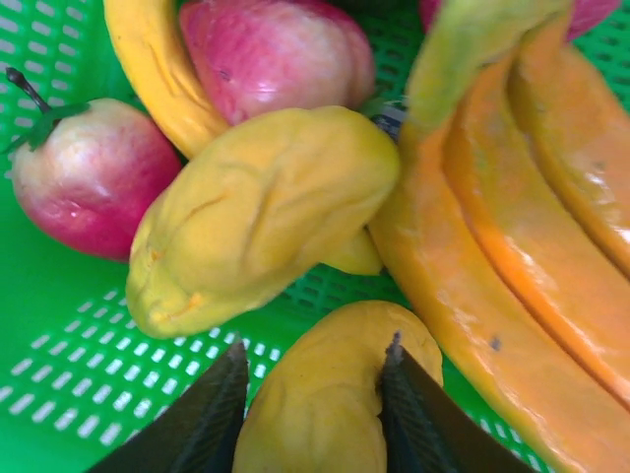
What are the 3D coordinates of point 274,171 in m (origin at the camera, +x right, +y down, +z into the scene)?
(-0.009, -0.015, 0.093)

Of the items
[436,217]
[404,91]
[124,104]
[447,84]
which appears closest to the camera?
[447,84]

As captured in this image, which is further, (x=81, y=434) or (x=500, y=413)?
(x=500, y=413)

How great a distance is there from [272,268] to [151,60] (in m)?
0.09

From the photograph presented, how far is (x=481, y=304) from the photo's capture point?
0.14 meters

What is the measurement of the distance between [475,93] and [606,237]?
0.246ft

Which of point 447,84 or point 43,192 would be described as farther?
point 43,192

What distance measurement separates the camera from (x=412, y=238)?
0.13 metres

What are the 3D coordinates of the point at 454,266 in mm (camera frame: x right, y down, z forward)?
(49, 11, 134)

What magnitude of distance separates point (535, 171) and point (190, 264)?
0.11 m

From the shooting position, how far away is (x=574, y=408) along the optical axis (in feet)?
0.44

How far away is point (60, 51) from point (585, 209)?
20.3 centimetres

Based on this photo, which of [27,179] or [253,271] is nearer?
[253,271]

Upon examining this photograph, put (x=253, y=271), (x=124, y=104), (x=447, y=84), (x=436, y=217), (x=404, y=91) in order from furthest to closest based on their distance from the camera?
1. (x=404, y=91)
2. (x=124, y=104)
3. (x=436, y=217)
4. (x=253, y=271)
5. (x=447, y=84)

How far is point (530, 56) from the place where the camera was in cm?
9.9

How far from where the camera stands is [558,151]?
0.404 ft

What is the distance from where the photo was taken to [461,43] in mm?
69

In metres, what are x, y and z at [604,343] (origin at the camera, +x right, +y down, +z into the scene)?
(0.100, 0.037, 0.132)

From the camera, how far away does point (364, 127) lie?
0.09 metres

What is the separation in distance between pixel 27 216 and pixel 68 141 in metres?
0.05

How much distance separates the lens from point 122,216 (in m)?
0.14

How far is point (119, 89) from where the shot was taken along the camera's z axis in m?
0.17

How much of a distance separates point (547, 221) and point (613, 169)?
0.03 m
